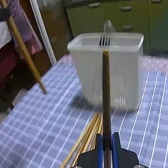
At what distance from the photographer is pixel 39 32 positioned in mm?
1294

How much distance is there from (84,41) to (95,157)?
11.68 inches

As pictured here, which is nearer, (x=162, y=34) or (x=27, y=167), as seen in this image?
(x=27, y=167)

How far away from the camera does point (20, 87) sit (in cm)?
198.2

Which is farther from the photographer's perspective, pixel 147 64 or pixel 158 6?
pixel 158 6

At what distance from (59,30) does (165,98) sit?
4.677 ft

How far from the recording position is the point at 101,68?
1.013ft

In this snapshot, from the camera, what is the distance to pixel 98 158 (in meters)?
0.092

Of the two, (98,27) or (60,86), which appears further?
(98,27)

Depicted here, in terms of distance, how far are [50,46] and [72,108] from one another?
1056 mm

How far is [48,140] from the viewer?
1.115 ft

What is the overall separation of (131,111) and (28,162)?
0.259 metres

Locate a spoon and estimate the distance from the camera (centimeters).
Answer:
(108, 26), 31.2 centimeters

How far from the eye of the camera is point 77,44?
0.342m

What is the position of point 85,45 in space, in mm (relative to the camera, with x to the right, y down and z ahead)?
(2, -88, 357)

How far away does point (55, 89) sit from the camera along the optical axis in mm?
488

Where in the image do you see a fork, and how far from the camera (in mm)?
(104,40), 331 mm

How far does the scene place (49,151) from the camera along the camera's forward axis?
31.6 centimetres

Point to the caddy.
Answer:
(106, 69)

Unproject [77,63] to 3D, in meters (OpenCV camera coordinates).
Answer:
(-0.014, -0.043, 0.331)
